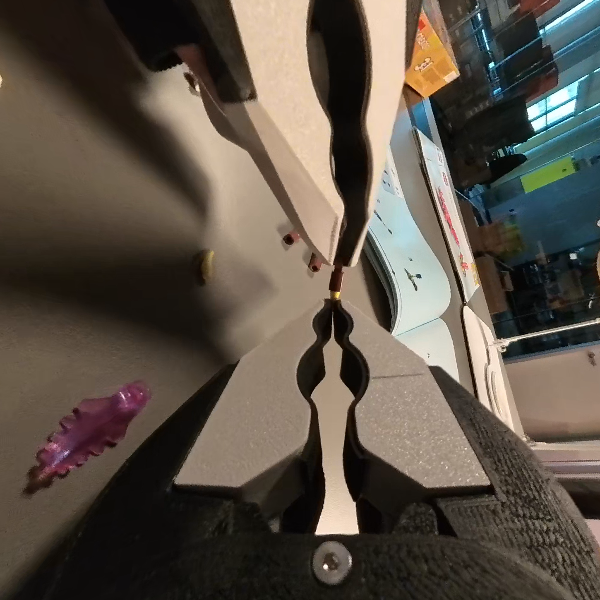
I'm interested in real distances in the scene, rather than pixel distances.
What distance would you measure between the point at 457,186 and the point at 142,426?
4984mm

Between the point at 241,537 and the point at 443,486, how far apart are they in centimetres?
3.8

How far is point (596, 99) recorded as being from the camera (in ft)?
15.37

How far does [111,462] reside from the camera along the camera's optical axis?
3.55 inches

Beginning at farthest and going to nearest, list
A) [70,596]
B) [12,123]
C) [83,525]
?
[12,123] → [83,525] → [70,596]

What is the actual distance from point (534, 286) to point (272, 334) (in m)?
4.87

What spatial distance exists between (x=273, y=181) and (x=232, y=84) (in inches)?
1.07

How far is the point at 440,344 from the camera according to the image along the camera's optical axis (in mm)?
292

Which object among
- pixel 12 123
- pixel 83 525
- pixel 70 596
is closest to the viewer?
pixel 70 596

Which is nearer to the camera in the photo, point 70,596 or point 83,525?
point 70,596

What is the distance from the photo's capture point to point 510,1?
9.174 feet

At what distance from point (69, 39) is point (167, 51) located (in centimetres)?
4.9

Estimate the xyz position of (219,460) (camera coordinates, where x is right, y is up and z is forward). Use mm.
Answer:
(-16, -34, 69)

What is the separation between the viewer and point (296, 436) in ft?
0.24

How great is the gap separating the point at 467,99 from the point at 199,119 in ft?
15.66

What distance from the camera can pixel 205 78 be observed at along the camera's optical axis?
3.94 inches

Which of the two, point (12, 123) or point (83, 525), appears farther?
point (12, 123)

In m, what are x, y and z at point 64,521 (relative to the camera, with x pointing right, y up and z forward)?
(-0.054, -0.052, 0.080)

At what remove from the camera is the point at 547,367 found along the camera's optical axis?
10.652ft

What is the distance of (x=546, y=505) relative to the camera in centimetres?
5.3

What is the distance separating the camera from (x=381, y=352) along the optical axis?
0.321 ft

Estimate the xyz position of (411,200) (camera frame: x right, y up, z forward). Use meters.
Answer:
(0.126, 0.108, 0.367)
